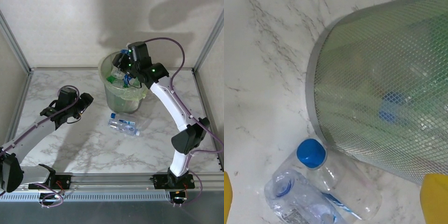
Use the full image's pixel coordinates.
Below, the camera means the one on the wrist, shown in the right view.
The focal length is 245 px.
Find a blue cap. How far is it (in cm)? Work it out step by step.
Pixel: (311, 152)
Edges: (301, 143), (322, 164)
Apparent size = √((322 − 301)² + (164 − 143)²) = 30 px
Actual size ≈ 3.4 cm
Depth = focal length × actual size / apparent size = 245 × 3.4 / 30 = 27.8 cm
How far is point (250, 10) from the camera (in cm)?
24.7
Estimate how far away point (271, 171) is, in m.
0.28
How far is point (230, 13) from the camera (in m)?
0.23
